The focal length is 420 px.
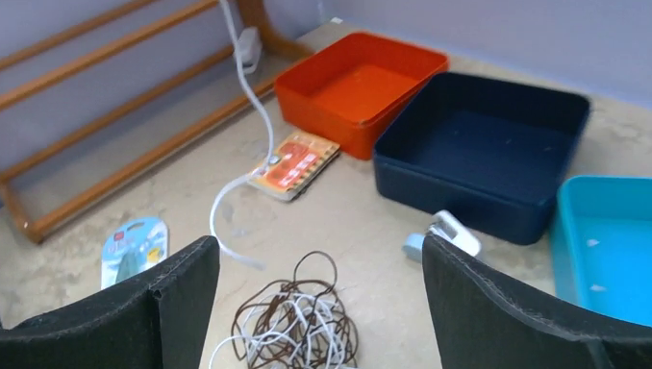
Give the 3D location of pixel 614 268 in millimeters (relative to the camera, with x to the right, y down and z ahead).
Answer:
(255, 75, 365)

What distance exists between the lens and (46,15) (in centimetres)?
58.2

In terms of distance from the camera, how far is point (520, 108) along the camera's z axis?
51.0 cm

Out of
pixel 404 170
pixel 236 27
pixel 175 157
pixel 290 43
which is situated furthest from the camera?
pixel 236 27

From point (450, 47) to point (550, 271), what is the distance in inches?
17.37

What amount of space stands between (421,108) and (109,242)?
1.368 feet

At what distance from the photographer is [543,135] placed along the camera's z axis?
50.2cm

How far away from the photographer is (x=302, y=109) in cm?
56.1

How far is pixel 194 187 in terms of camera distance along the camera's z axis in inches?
21.57

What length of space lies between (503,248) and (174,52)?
0.61 meters

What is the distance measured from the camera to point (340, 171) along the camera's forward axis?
52.1 cm

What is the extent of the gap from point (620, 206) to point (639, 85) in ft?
0.72

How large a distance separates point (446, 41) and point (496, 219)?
0.41 meters

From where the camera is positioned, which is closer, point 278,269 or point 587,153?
point 278,269

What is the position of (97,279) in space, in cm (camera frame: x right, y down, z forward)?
(-25.7, 10.7, 46.2)

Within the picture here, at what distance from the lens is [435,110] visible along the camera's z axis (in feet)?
1.83

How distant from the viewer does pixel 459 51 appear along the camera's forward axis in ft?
2.25

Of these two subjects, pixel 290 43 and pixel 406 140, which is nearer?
pixel 406 140

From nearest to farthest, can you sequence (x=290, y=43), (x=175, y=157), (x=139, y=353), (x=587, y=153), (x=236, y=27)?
(x=139, y=353), (x=587, y=153), (x=175, y=157), (x=290, y=43), (x=236, y=27)

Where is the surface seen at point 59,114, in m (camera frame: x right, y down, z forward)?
(-0.416, -0.109, 0.649)

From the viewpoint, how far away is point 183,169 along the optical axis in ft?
1.90

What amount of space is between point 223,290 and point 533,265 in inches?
11.86
